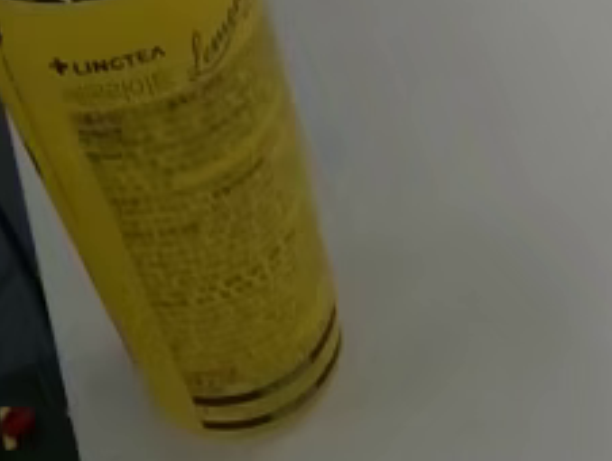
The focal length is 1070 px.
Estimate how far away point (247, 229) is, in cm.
25.7
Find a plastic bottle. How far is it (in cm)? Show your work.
Pixel: (155, 139)
Edge pixels: (4, 103), (268, 15)
Size in pixels = √((268 - 4)² + (103 - 15)²) = 278 px
Actual size ≈ 6.0 cm
Depth = focal length · actual size / size in pixels = 1070 · 6.0 / 278 = 23.1 cm
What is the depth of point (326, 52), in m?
0.44
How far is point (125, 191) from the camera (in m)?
0.24
